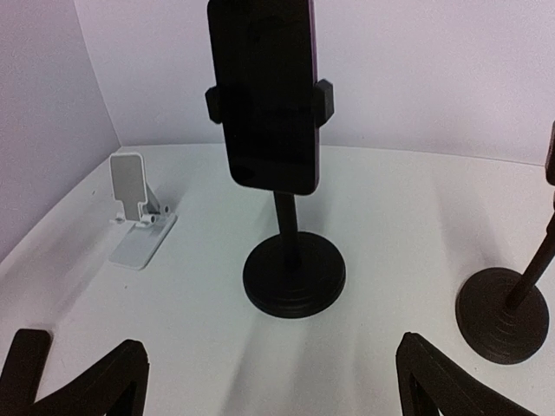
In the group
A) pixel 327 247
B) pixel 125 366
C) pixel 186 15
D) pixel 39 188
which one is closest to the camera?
pixel 125 366

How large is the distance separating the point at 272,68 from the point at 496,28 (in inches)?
17.98

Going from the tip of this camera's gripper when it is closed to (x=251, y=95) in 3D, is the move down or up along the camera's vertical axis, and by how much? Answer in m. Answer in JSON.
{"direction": "up", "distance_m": 0.126}

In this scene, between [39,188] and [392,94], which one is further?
[39,188]

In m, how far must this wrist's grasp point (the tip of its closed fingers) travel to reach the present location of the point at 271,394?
0.168

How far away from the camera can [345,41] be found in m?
0.438

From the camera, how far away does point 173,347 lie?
26.9 centimetres

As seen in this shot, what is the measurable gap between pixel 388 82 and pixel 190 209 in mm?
396

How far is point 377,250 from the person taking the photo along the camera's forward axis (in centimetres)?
33.3

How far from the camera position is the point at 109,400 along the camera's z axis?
0.063m

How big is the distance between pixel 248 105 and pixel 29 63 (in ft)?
1.952

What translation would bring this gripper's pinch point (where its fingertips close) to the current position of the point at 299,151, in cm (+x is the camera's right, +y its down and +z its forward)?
(1.9, -9.0, 10.1)

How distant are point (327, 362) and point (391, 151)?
0.393m

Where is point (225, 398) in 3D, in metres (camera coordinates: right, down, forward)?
(-0.041, 0.166, 0.224)

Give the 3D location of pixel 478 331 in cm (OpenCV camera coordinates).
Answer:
(19.4, 11.5, 21.7)

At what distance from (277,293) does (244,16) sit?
0.244m

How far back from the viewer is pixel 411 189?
0.410 m

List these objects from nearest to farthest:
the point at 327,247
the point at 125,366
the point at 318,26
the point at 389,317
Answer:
the point at 125,366 < the point at 389,317 < the point at 327,247 < the point at 318,26

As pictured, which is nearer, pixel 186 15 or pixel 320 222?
pixel 320 222

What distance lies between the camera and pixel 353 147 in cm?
52.7

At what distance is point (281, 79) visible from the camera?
0.170 metres

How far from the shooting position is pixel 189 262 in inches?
14.24

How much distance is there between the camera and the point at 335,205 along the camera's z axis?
1.337 ft

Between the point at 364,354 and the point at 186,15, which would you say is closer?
the point at 364,354

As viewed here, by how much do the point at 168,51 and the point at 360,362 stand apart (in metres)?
0.620

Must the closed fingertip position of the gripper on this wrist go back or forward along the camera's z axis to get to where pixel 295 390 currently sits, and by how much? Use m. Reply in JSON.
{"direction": "forward", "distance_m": 0.129}

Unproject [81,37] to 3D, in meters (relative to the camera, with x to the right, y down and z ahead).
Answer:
(-0.462, -0.417, 0.543)
